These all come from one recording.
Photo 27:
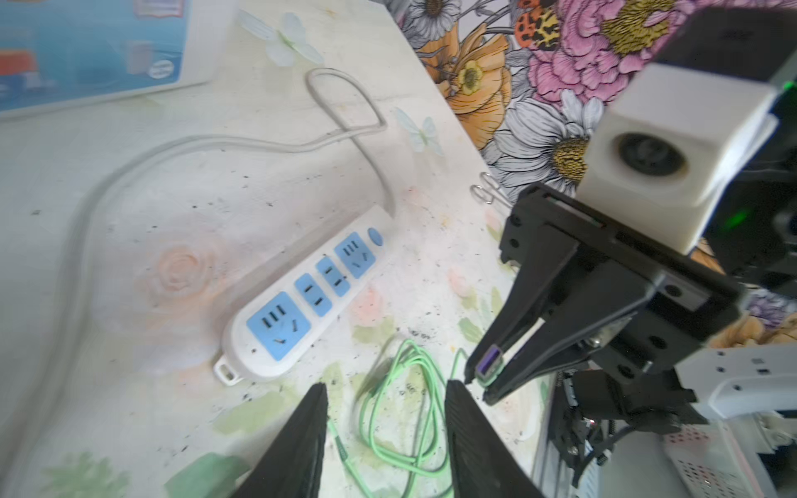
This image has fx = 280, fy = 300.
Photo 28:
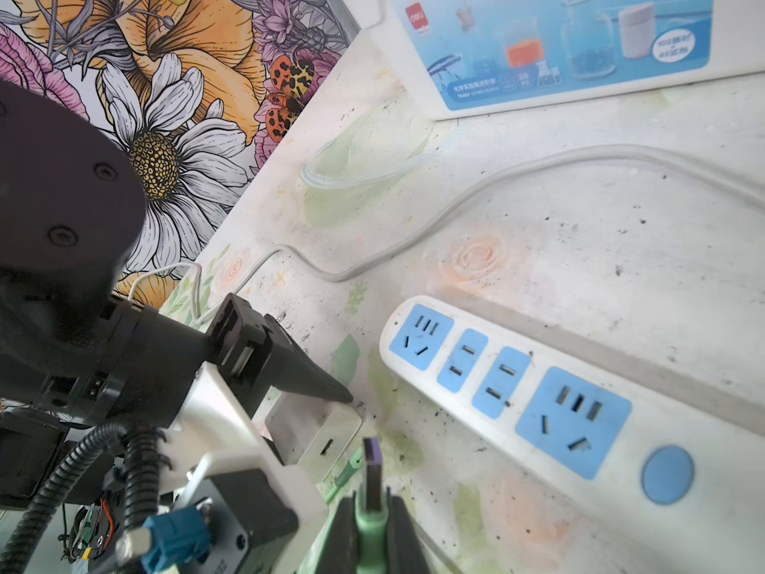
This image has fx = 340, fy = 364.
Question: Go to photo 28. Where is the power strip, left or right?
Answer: right

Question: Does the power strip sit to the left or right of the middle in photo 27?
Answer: left

